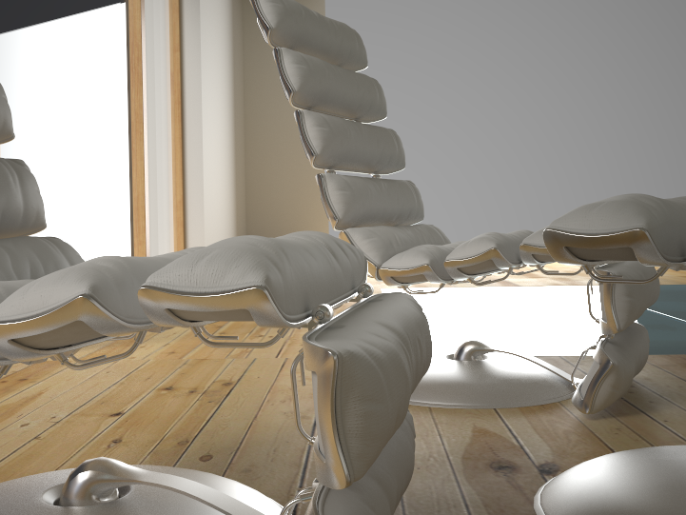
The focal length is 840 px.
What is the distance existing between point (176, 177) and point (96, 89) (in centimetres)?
166

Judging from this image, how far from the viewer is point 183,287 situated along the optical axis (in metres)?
0.76

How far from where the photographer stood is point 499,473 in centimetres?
137

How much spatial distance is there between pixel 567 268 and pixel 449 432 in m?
5.06

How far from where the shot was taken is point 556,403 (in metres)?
1.87

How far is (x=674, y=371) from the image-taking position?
2.22 meters

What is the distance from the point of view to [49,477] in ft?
3.86

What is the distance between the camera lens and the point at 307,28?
6.87 feet

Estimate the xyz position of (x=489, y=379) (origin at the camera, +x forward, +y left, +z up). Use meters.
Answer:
(1.91, -0.33, -0.27)

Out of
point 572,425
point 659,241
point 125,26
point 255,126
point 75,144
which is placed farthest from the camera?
point 255,126

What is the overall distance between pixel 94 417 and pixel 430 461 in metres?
0.76

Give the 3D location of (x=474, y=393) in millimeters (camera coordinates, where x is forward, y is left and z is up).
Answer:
(1858, -287, -297)

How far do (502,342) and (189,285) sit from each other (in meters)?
2.13

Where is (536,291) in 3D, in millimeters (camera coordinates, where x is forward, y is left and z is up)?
(4570, -1041, -184)

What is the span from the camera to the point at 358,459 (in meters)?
0.75

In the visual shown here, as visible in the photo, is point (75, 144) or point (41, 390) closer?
point (41, 390)

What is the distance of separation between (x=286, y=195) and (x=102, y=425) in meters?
5.86

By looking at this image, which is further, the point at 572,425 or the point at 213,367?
the point at 213,367

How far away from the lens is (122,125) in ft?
13.3

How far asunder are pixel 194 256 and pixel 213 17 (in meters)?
5.42

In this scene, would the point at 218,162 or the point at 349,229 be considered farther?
the point at 218,162

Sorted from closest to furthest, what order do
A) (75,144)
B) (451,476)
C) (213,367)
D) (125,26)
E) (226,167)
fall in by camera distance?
(451,476) → (213,367) → (75,144) → (125,26) → (226,167)

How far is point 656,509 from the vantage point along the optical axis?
1057 mm
